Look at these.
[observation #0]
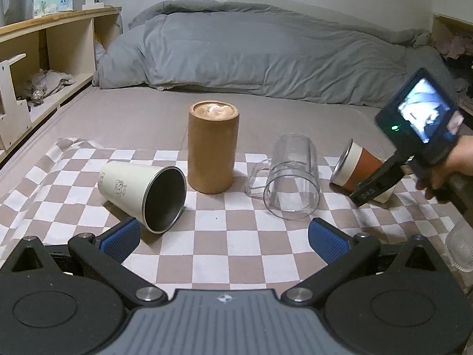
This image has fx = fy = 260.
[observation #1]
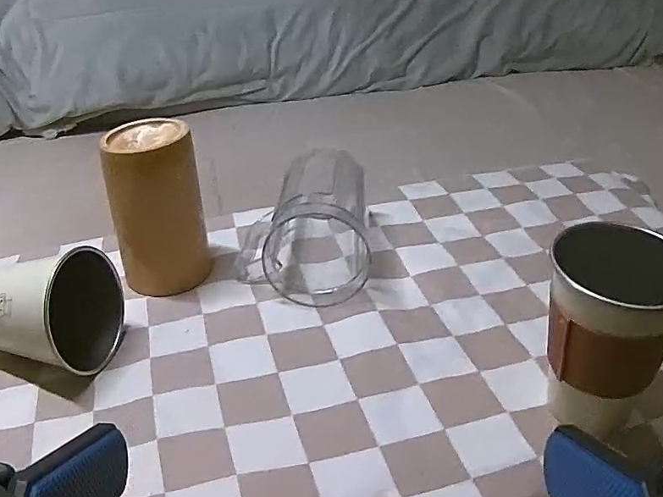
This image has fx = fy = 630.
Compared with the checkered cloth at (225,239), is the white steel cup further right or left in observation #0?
Left.
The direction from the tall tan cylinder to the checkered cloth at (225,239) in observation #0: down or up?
Down.
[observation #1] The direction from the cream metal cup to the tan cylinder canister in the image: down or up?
Up.
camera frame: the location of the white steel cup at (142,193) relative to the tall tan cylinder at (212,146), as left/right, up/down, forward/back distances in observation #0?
Left by 73 mm, down by 54 mm, back by 72 mm.
